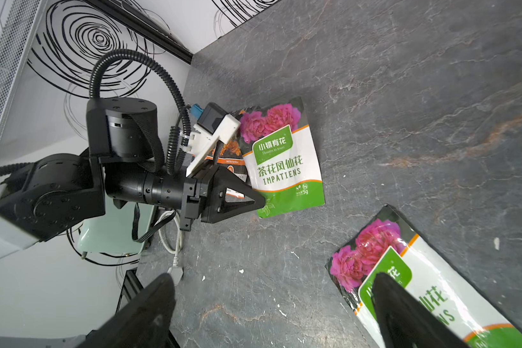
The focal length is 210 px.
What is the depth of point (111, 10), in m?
0.640
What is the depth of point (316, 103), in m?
0.336
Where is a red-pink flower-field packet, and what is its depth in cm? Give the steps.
Pixel: (275, 139)
Opposite edges: (267, 107), (293, 210)
Apparent size = √((293 - 267)² + (210 - 107)²) = 106 px
True size ≈ 19.0 cm
Depth = focal length · true size / apparent size = 210 · 19.0 / 106 = 37.6 cm
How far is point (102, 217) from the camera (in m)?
0.556
